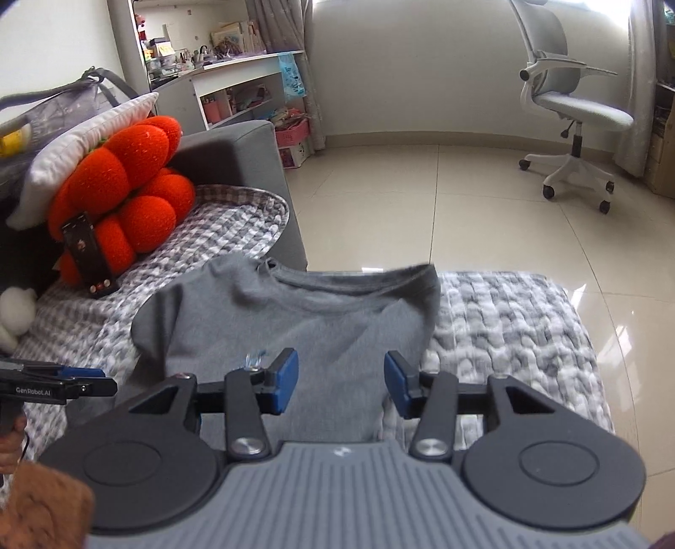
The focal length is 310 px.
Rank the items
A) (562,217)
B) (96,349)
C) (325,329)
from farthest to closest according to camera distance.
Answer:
1. (562,217)
2. (96,349)
3. (325,329)

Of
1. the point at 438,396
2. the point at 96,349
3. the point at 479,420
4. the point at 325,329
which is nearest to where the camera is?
the point at 438,396

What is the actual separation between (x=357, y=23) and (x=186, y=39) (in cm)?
102.3

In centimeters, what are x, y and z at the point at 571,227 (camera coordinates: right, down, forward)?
(94.6, -21.2, 100.9)

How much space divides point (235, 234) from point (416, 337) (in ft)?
1.474

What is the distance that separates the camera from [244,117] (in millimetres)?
1601

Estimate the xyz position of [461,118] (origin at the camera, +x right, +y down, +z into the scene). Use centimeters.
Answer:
(77.0, -101.4, 168.5)

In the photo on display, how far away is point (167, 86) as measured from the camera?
3.108 ft

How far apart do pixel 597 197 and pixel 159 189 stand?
1.792m

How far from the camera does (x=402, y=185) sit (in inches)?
57.24

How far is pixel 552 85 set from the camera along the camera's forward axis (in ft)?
3.321

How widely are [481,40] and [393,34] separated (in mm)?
537

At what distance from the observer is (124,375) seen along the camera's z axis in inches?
11.61

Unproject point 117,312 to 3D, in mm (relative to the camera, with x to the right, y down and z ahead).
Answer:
(-333, 48, 383)

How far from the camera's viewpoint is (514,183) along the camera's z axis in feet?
4.373

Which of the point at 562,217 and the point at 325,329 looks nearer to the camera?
the point at 325,329

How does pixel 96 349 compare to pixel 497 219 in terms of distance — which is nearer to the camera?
pixel 96 349

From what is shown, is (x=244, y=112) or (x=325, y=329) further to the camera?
(x=244, y=112)

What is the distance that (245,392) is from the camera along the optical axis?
82 millimetres

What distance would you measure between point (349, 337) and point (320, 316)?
46 mm

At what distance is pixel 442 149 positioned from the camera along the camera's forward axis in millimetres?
1751

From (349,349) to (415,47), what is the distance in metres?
1.946

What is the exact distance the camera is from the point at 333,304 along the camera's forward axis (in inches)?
12.59
